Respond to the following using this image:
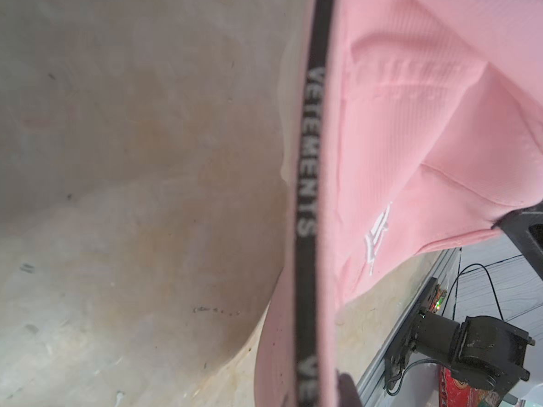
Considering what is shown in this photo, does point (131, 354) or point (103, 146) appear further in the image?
point (131, 354)

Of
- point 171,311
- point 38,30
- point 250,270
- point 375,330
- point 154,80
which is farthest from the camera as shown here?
point 375,330

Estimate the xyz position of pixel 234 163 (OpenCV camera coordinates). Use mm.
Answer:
(-19, -20, 170)

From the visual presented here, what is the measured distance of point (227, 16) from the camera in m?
0.152

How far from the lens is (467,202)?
135 mm

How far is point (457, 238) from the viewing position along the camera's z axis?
150mm

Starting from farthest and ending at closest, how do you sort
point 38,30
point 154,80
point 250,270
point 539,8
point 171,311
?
point 250,270 > point 171,311 > point 154,80 > point 38,30 > point 539,8

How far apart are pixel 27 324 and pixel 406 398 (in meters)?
0.578

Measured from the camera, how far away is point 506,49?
2.66 inches

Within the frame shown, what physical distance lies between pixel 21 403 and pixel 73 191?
0.074m

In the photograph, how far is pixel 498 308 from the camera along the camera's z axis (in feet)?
2.185

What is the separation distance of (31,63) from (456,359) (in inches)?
20.07

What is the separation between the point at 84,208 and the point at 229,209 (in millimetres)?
68

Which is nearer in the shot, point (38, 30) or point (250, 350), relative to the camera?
point (38, 30)

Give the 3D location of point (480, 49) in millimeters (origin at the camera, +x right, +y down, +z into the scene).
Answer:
(50, -34, 68)

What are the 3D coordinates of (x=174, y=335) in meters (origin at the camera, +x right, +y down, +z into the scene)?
(-0.048, 0.063, 0.164)

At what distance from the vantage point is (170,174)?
14.7 centimetres

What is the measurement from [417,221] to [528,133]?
0.195 ft

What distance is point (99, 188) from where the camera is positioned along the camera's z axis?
12.8 cm

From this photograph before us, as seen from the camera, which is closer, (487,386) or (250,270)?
(250,270)

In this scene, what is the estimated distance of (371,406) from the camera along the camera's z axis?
38.7 centimetres

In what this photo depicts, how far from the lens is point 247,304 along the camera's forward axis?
0.198 metres

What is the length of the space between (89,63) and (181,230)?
73 mm
